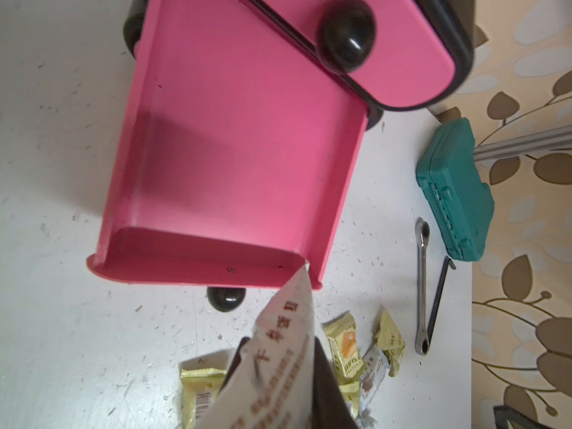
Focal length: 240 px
Q: From where the camera stands, is the spot at pixel x=203, y=403 or the spot at pixel x=244, y=341 closer?
A: The spot at pixel x=244, y=341.
Q: I want to know how far the spot at pixel x=29, y=166 is from the camera. Give it in cm.
A: 15.7 centimeters.
Q: What distance is the spot at pixel x=496, y=53 from the camera at, in cm?
A: 42.4 centimeters.
Q: For the spot at pixel x=558, y=313 and the spot at pixel x=40, y=290, which is farther from the camera?
A: The spot at pixel x=558, y=313.
Q: Please give distance of the spot at pixel x=558, y=313 from the spot at pixel x=40, y=290. Give it in cm.
A: 89.7 centimeters.
